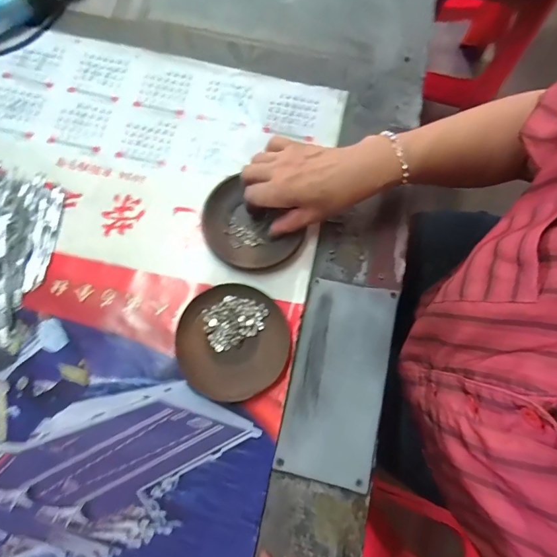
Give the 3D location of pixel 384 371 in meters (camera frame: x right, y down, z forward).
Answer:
(0.111, 0.098, 0.391)

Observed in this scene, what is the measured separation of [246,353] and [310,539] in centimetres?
18.6

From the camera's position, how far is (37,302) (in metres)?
0.401

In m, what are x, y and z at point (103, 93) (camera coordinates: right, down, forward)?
(-0.219, -0.232, 0.466)

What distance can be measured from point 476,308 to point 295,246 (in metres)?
0.195

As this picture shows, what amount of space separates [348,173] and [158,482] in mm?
347

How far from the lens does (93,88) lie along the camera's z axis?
1.530 feet

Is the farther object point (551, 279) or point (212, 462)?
point (212, 462)

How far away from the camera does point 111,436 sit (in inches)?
14.64

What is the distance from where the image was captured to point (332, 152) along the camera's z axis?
35.6cm

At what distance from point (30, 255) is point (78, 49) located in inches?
10.80

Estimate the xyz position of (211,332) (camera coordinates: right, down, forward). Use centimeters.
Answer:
(-7.0, 5.7, 39.0)

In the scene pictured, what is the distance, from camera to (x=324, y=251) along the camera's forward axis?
16.47 inches

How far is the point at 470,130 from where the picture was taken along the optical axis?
36.2 cm

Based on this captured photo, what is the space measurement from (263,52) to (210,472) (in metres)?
0.501

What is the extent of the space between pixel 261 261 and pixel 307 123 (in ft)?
0.607

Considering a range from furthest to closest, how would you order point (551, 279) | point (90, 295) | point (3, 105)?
point (3, 105), point (90, 295), point (551, 279)

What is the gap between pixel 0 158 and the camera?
0.434 m

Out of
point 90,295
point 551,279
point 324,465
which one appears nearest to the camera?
point 551,279

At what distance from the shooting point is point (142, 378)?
15.18 inches

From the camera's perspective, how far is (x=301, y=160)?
0.351 m

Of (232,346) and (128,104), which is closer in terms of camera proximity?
(232,346)
